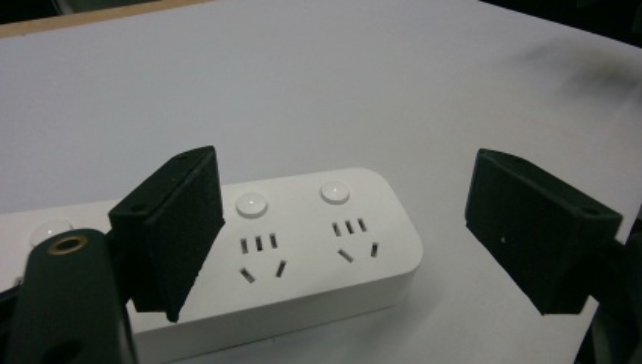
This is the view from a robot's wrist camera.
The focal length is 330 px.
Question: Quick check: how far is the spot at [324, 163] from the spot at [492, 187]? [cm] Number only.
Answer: 14.9

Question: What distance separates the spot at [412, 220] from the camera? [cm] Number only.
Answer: 19.7

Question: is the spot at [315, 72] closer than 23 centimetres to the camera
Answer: nope

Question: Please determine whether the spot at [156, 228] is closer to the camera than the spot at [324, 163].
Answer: yep

